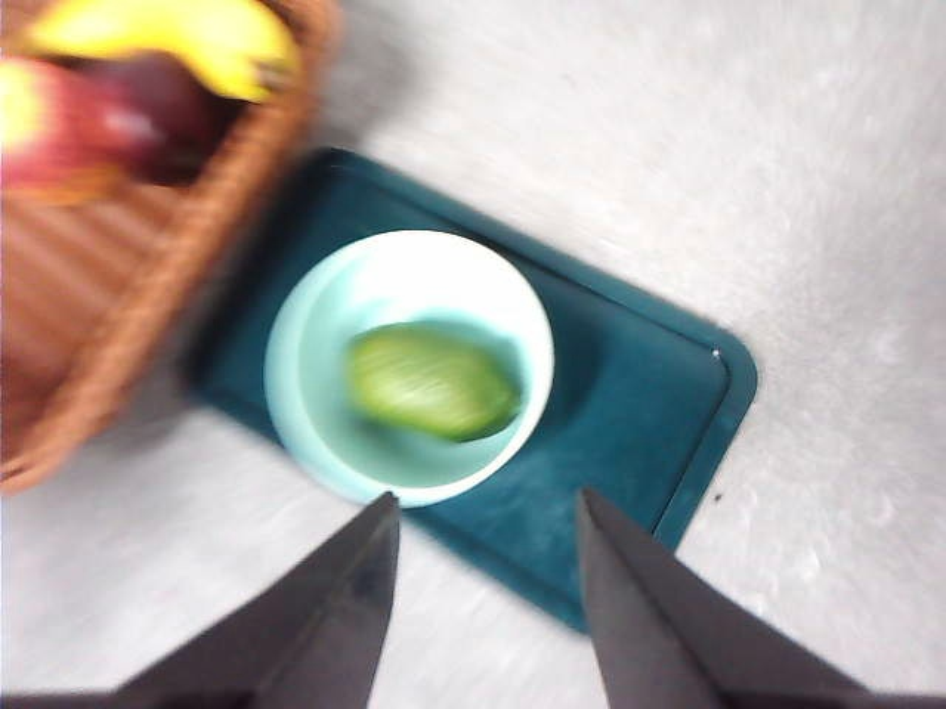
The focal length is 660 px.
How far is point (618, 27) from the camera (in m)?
0.360
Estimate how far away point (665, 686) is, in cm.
7.8
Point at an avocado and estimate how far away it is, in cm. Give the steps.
Pixel: (432, 381)
Edge pixels: (345, 362), (519, 402)
Size in pixels = sqrt((519 - 345)^2 + (402 - 362)^2) = 179 px
True size: about 8.0 cm
Distance = focal length * true size / size in pixels = 660 * 8.0 / 179 = 29.5 cm
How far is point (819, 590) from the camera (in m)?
0.303
